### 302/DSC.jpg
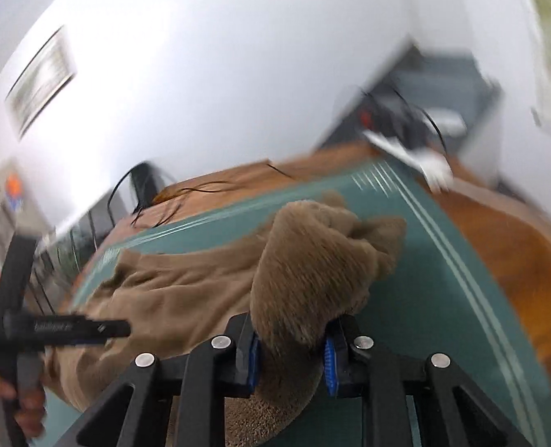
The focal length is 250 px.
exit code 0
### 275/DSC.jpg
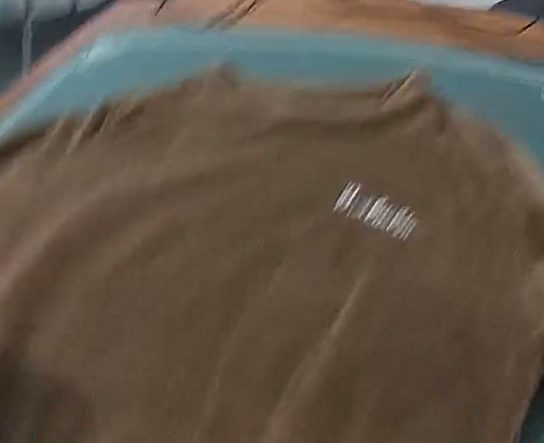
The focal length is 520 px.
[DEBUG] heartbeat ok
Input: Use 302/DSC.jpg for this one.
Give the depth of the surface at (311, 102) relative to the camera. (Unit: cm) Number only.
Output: 191
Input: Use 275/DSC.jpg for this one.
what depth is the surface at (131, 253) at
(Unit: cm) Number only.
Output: 41
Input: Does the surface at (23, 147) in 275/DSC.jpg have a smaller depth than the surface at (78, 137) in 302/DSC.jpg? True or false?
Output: true
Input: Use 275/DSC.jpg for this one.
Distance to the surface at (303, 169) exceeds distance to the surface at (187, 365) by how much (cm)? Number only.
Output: 12
